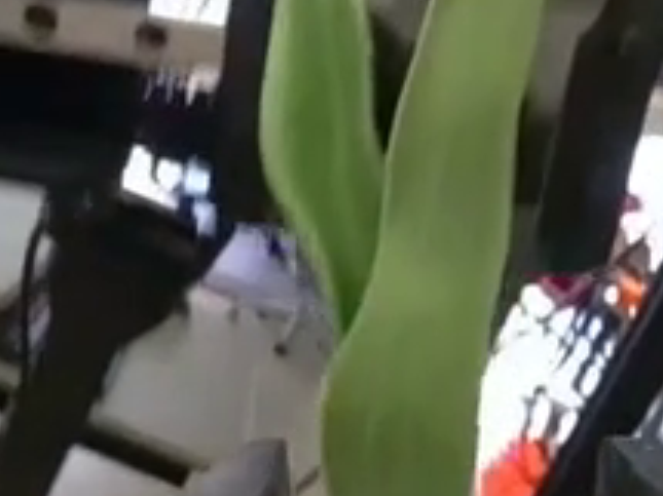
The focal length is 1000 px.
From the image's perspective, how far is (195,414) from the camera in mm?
1250

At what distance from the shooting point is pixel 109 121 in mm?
195

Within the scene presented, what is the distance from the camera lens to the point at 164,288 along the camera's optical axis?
1.815 feet

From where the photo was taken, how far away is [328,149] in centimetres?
11.6

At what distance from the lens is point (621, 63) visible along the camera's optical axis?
165mm

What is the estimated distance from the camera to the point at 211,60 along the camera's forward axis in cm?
18.3

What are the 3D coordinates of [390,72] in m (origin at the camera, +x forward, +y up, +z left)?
(0.131, 0.022, -0.008)

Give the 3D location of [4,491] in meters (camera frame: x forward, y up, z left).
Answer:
(0.585, -0.145, 0.193)

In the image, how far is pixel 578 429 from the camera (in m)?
0.67

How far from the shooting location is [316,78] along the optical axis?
116mm

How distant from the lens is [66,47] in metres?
0.18
